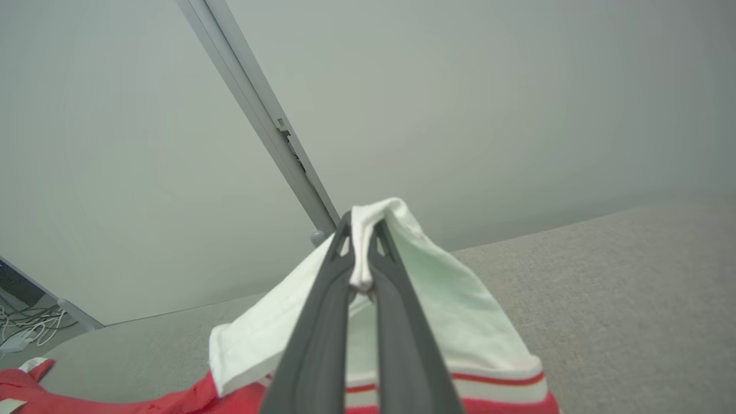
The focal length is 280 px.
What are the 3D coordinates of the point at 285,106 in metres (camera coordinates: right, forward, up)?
(-0.143, 0.493, 0.172)

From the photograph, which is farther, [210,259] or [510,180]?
[210,259]

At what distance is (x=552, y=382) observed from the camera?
185 millimetres

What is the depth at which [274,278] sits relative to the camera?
770 millimetres

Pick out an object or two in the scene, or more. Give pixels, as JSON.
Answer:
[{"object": "white sleeve", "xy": [368, 230]}]

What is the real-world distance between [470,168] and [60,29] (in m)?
0.747

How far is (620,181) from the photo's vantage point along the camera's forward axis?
1.721ft

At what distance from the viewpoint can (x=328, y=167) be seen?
56.1cm

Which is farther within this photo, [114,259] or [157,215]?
[114,259]

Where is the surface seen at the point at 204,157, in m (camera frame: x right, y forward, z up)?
(-0.325, 0.559, 0.096)

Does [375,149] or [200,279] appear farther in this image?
[200,279]

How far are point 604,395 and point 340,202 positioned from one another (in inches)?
19.92

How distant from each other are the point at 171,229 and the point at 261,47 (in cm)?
50.0

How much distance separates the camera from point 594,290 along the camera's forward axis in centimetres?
22.8

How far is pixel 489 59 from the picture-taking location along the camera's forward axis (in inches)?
16.80

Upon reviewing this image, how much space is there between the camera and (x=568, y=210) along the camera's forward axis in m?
0.574

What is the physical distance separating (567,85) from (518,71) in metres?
0.084

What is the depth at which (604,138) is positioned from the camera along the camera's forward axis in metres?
0.481
